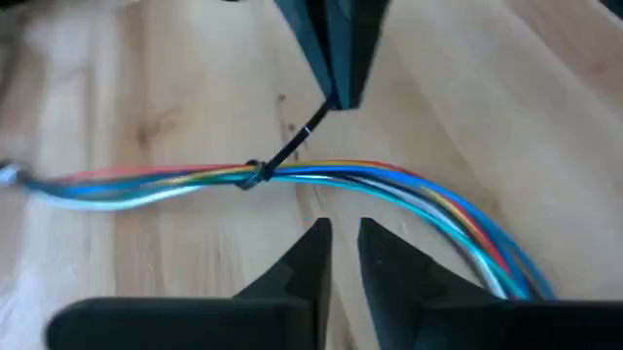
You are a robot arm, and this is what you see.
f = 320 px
What's the straight-line gap from fingertip to the thin stiff dark plastic ziptie at pixel (267, 171) (centimeters)? Round it. Say it as you would aloud.
nine centimetres
